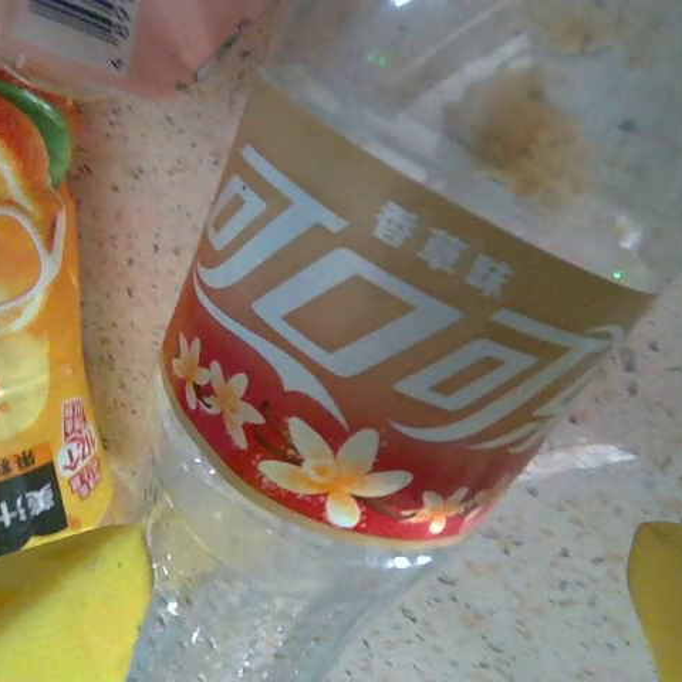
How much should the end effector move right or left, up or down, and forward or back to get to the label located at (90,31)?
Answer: 4.6 centimetres to the left; 7.8 centimetres up; 2.9 centimetres forward
